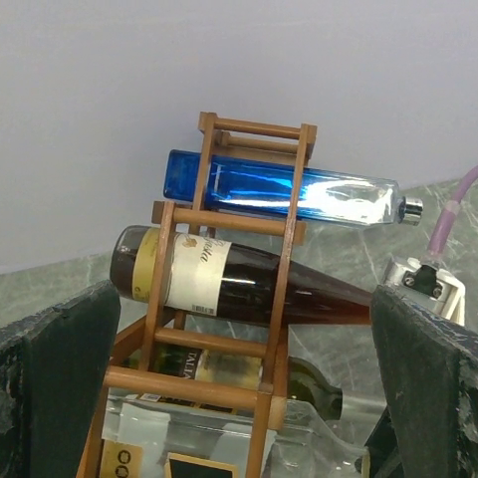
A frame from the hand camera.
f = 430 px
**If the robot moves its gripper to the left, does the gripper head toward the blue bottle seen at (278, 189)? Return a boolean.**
False

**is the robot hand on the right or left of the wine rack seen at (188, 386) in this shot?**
Right.

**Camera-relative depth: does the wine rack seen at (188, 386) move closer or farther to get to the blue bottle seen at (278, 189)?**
Farther.

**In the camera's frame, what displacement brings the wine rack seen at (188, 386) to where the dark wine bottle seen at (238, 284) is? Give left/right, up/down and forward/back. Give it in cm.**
Right: 2 centimeters, up: 5 centimeters and forward: 13 centimeters.

